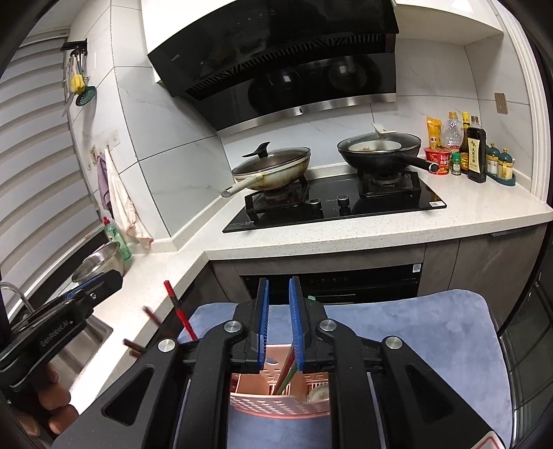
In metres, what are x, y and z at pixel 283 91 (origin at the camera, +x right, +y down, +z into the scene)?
(0.025, -0.601, 0.770)

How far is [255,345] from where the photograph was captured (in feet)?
0.235

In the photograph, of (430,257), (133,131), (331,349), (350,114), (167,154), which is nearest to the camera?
(331,349)

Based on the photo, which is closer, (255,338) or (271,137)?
(255,338)

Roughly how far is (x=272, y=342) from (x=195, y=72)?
2.964ft

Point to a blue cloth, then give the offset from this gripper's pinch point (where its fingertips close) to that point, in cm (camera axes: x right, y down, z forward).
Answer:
(414, 327), offset (24.9, 13.9, 17.6)

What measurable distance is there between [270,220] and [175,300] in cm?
52.3

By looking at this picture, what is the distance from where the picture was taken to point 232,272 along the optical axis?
0.717 m

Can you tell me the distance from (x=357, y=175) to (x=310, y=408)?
0.926 m

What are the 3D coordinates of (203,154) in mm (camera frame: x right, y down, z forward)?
(-357, -372, 931)

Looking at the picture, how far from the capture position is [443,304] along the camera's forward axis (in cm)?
31.5

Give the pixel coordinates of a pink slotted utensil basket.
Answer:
[276,404]

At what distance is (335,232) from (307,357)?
1.716ft

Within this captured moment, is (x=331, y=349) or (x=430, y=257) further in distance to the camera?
(x=430, y=257)

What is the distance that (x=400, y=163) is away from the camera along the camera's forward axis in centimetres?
58.5

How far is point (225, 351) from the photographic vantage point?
2.57 inches

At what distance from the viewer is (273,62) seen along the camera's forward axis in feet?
2.084

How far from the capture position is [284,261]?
63.0 cm

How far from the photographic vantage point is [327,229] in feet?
1.931
